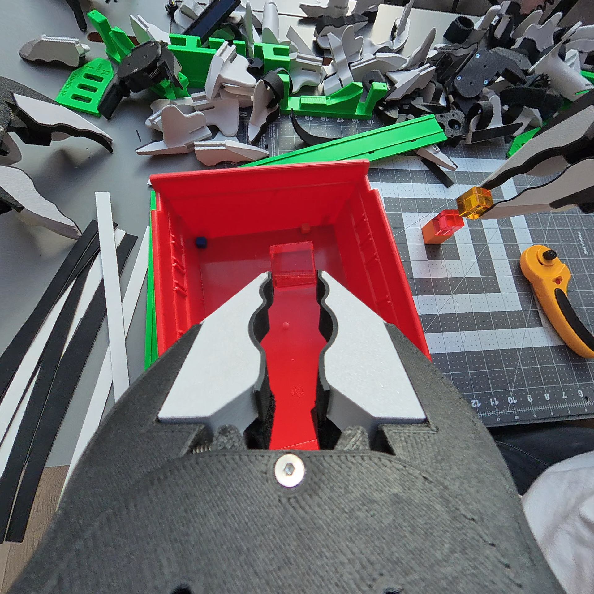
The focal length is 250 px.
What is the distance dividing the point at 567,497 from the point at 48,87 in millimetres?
755

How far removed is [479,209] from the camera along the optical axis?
0.28m

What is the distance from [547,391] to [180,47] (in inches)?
26.59

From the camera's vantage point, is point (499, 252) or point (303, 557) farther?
point (499, 252)

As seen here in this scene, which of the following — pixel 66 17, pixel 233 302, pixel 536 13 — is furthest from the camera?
pixel 536 13

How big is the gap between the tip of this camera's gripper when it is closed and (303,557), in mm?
126

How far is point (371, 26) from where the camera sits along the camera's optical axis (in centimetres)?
46.7

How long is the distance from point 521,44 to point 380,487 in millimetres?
754

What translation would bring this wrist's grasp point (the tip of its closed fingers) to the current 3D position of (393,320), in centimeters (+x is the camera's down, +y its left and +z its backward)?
(3.8, -9.5, -9.1)

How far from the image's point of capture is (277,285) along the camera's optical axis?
140 millimetres

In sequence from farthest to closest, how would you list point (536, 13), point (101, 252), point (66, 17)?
point (536, 13) > point (66, 17) > point (101, 252)

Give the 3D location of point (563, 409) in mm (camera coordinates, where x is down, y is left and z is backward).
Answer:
(145, -343, -321)

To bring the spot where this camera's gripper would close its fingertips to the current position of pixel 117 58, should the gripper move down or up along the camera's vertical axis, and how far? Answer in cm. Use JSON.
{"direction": "up", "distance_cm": 33.8}

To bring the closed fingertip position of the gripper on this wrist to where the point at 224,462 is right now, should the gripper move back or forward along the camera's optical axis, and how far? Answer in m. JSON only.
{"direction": "back", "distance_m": 0.101}

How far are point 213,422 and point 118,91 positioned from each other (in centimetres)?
47.8

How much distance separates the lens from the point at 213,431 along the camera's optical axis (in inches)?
2.52

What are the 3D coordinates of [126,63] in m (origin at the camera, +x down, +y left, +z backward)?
(-0.312, 0.229, -0.334)

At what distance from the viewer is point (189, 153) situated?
354 millimetres

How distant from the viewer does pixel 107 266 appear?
29.4 cm

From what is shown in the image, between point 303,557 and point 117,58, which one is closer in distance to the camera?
point 303,557

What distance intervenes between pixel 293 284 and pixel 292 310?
173mm

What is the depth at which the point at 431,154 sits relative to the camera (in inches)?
15.02

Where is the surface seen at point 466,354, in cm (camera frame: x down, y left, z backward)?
(7.5, -22.2, -32.6)

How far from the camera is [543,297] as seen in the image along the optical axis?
1.131 ft

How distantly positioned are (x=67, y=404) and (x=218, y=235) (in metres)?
0.24

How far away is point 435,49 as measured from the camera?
0.47 m

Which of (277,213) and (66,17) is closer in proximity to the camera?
(277,213)
